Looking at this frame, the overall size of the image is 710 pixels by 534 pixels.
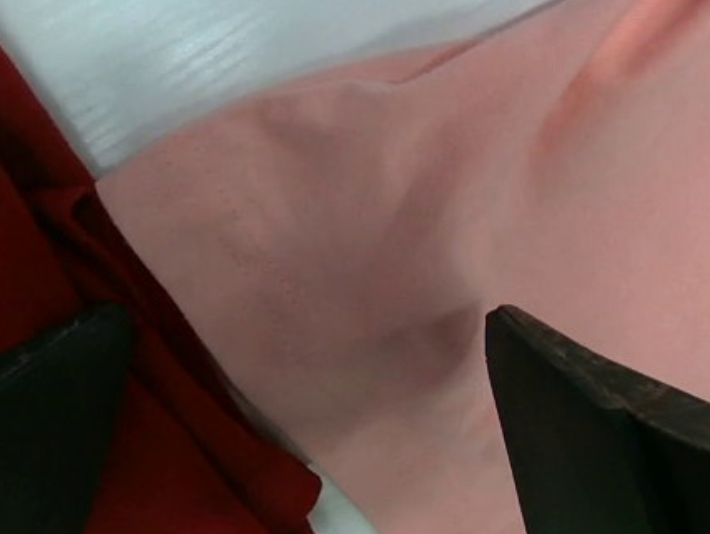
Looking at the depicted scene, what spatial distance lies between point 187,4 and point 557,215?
10.0cm

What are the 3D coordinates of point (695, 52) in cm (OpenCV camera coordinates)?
(7.8, -4.9, 14.9)

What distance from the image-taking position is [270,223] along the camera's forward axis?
0.154 meters

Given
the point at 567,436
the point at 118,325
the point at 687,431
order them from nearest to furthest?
the point at 687,431 < the point at 567,436 < the point at 118,325

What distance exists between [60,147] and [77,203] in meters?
0.013

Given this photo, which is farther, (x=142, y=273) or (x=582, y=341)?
(x=582, y=341)

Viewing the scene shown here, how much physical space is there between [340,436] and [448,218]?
6.7 centimetres

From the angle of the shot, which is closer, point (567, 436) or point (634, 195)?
point (567, 436)

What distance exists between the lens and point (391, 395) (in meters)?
0.176

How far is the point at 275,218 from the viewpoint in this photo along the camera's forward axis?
6.06 inches

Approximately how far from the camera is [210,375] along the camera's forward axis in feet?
0.559

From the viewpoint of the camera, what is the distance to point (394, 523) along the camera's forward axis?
192 millimetres

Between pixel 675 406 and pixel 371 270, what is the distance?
86 millimetres

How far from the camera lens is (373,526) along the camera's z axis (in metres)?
0.192

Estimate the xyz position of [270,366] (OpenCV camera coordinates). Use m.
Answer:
(-0.022, 0.026, 0.169)

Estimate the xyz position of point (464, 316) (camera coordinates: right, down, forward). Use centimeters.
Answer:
(2.8, 1.3, 16.9)

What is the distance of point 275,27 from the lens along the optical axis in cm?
14.0

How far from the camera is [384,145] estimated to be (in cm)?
15.0

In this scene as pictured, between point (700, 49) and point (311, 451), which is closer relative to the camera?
point (700, 49)

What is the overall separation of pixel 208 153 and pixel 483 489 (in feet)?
0.399

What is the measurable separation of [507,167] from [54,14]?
0.354 feet

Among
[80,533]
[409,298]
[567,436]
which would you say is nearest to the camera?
[567,436]

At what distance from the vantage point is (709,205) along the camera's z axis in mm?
163
